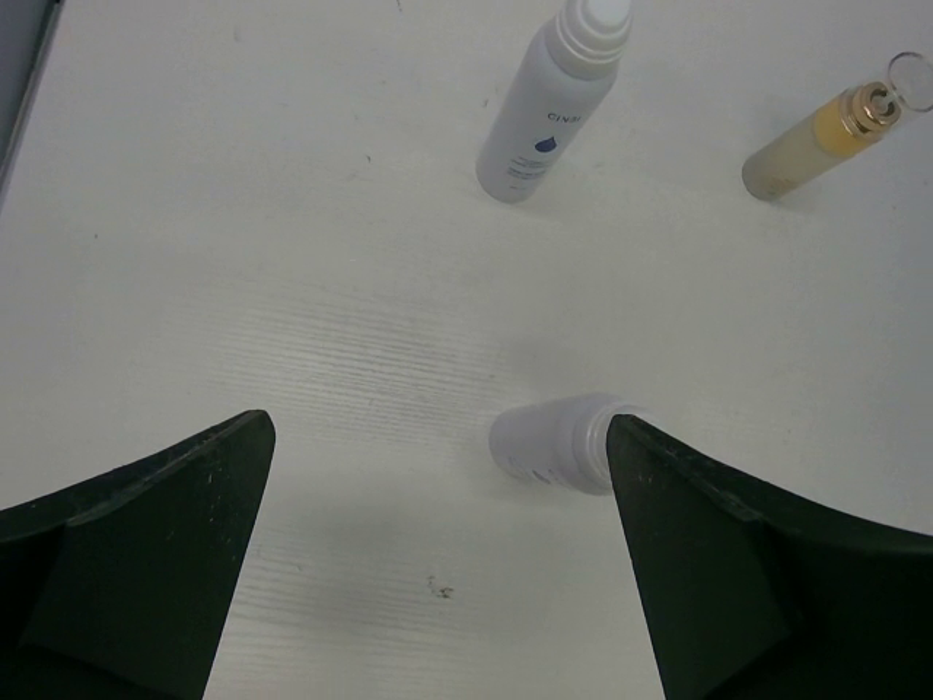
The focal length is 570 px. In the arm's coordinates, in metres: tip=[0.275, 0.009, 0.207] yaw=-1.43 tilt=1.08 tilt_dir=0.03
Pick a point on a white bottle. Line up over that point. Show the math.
White bottle: at (569, 69)
Spot straight below the gripper: (386, 447)
Offset right in the image ≈ 0.065 m
Offset up in the image ≈ 0.157 m
Image right, in the arm's axes = (cos(yaw), sin(yaw)) = (cos(-1.43), sin(-1.43)) = (0.140, -0.990)
Image up, in the arm's axes = (-sin(yaw), cos(yaw)) = (0.990, 0.140)
Move = offset right * image right + offset up * image up = 0.065 * (0.140, -0.990) + 0.157 * (0.990, 0.140) = (0.165, -0.042) m
New position = tip + move = (0.275, 0.009) + (0.165, -0.042) = (0.440, -0.033) m
Distance to move = sqrt(0.165^2 + (-0.042)^2) = 0.170 m
Lined up before moving (within 0.02 m)? 0.170 >= 0.02, so no
